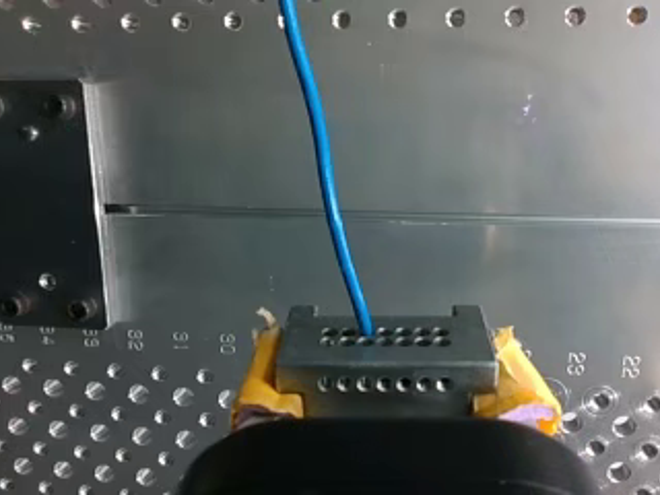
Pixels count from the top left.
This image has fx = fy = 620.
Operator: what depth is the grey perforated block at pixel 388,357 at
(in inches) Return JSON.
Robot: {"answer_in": 4.5}
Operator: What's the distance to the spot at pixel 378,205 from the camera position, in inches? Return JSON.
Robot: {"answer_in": 9.2}
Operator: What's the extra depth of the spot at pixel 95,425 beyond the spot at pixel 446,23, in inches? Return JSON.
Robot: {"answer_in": 2.5}
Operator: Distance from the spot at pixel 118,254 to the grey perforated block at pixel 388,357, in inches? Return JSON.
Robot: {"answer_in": 6.9}
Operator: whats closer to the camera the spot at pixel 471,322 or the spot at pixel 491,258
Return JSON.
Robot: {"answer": "spot at pixel 471,322"}
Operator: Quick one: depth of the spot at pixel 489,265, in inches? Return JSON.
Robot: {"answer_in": 9.1}
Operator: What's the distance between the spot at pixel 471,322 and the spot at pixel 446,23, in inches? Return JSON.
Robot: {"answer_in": 5.2}
